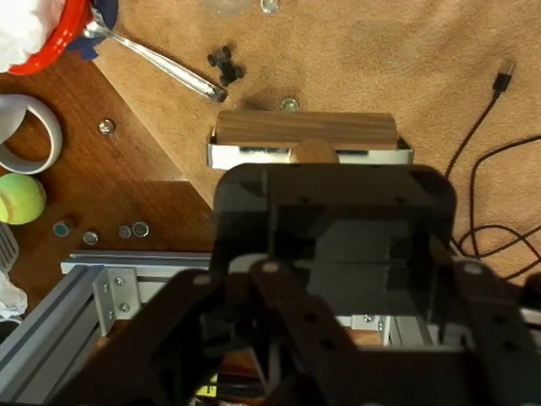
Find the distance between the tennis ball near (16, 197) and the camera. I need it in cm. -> About 52.1 centimeters.
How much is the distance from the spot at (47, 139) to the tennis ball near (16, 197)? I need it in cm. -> About 8.0 centimeters.
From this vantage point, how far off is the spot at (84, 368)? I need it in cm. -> About 8.7 centimeters.
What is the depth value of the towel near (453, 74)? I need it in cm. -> About 48.5 centimeters.
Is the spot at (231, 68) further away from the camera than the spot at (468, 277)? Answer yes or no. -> Yes.
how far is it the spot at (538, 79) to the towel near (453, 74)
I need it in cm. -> About 8.8 centimeters.
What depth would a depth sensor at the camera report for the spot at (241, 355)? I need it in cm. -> About 65.4 centimeters.
